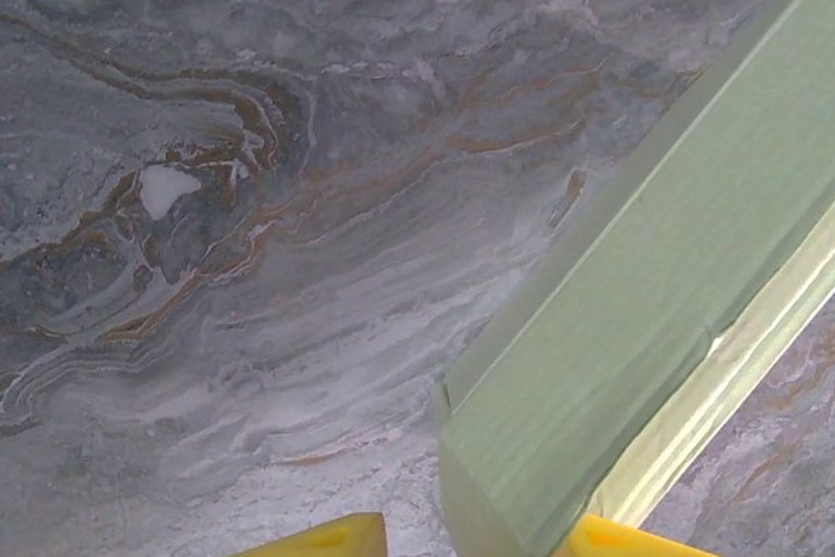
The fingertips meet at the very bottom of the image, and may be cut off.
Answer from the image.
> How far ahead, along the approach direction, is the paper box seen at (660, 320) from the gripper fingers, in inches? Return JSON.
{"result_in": 0.4}
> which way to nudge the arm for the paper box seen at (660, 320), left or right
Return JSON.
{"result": "right"}
